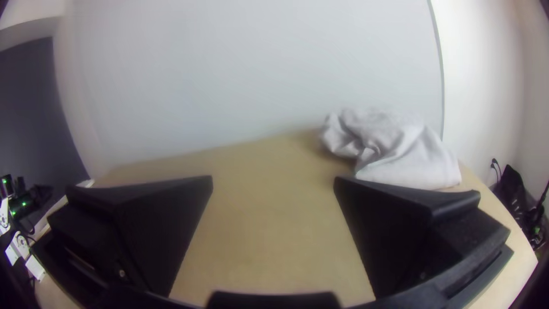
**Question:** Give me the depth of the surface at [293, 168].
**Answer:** 15.5 in

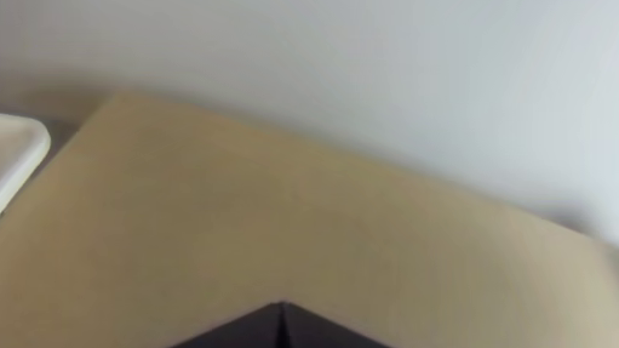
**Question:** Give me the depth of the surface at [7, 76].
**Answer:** 27.0 in

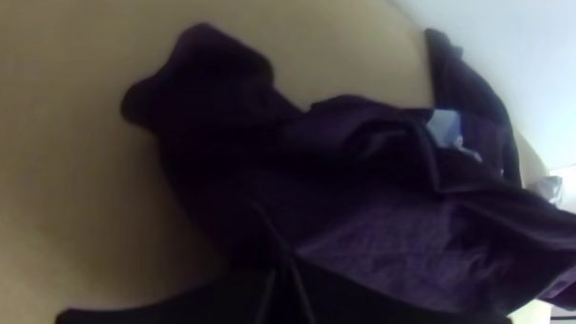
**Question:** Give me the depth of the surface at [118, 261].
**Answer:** 6.4 in

